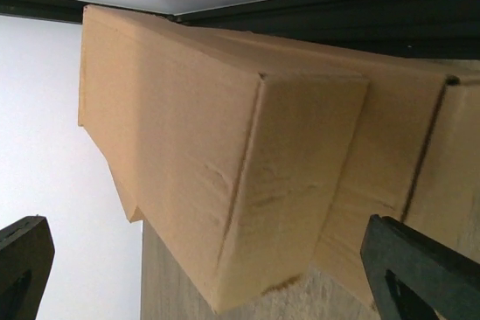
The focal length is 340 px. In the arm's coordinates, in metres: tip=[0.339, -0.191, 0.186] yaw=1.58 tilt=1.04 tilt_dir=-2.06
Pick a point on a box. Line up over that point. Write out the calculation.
Box: pixel (222, 135)
Spot straight below the gripper: (351, 201)
Error right in the picture ~ -0.012 m
Error up in the picture ~ 0.027 m
Picture right, in the arm's axes = (cos(yaw), sin(yaw)) = (cos(1.58), sin(1.58)) = (-0.009, 1.000)
Picture up, in the arm's axes = (-sin(yaw), cos(yaw)) = (-1.000, -0.009)
Move = error right * picture right + error up * picture up = -0.012 * (-0.009, 1.000) + 0.027 * (-1.000, -0.009) = (-0.027, -0.012) m
Target = tip + move = (0.339, -0.191) + (-0.027, -0.012) = (0.312, -0.203) m
Distance to move = sqrt((-0.027)**2 + (-0.012)**2) = 0.030 m
Lined up before the move (within 0.02 m)? 0.030 >= 0.02, so no
